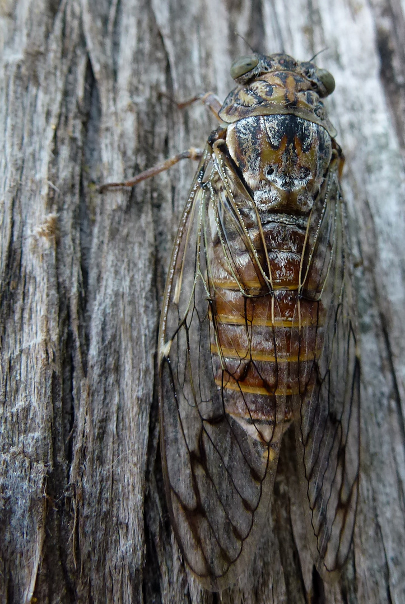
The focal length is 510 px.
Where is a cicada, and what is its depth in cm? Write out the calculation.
Location: (262, 325)
Edges: (229, 583), (277, 53)
Size in the image = √((277 − 229)² + (583 − 53)²) = 532 px
Real size ≈ 4.4 cm
Depth = focal length × real size ÷ size in the image = 510 × 4.4 ÷ 532 = 4.2 cm
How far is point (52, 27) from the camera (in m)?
0.050
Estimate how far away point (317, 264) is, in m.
0.044
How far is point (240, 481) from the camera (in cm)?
3.9
